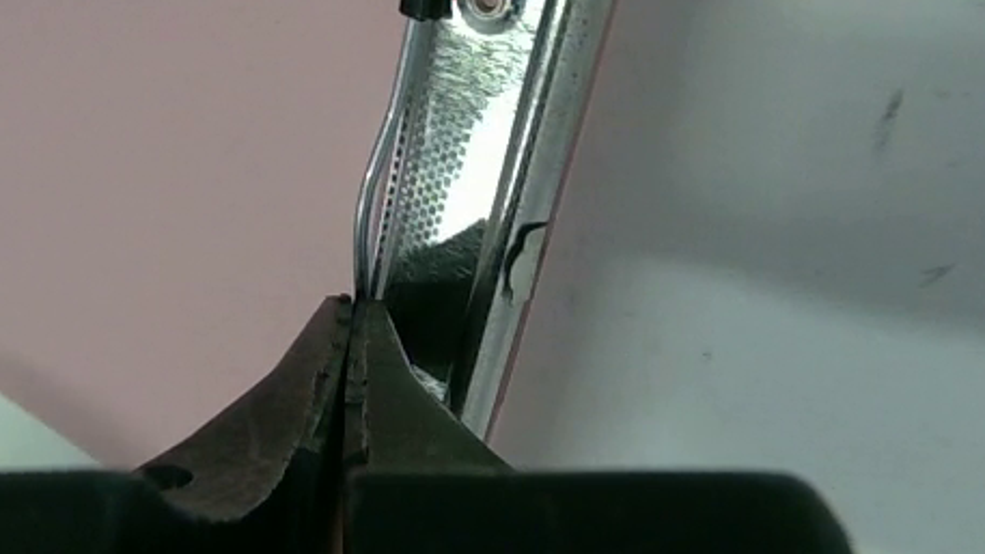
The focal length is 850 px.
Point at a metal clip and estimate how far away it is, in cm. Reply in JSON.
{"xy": [507, 9], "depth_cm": 13.4}
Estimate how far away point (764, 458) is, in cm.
17.1
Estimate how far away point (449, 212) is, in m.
0.145
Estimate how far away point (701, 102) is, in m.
0.146
